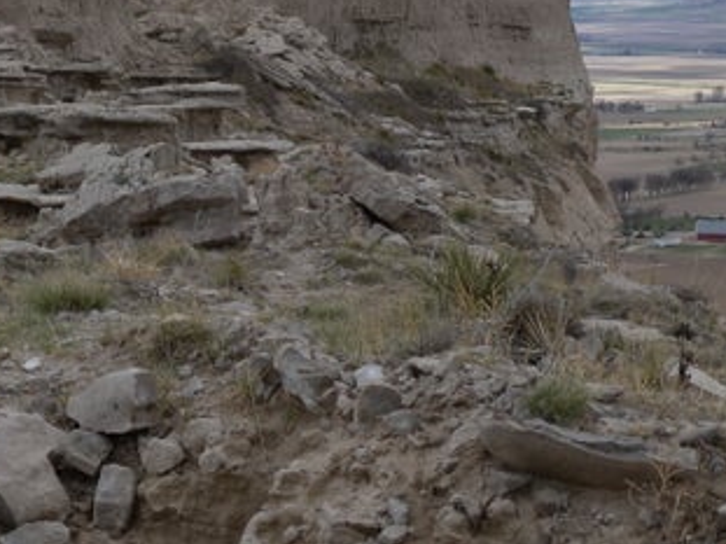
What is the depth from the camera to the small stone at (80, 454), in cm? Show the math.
Edges: (59, 442), (106, 462)
Real size across the line of sight ≈ 25.8 cm
Apparent size = √((106 - 59)² + (462 - 442)²) = 51 px
Focal length ≈ 1820 px
Depth = focal length × real size / apparent size = 1820 × 25.8 / 51 = 920.7 cm
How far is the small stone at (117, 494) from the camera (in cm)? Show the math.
Edges: (122, 464), (105, 532)
Real size across the line of sight ≈ 34.0 cm
Apparent size = √((122 - 105)² + (532 - 464)²) = 70 px
Depth = focal length × real size / apparent size = 1820 × 34.0 / 70 = 884.0 cm
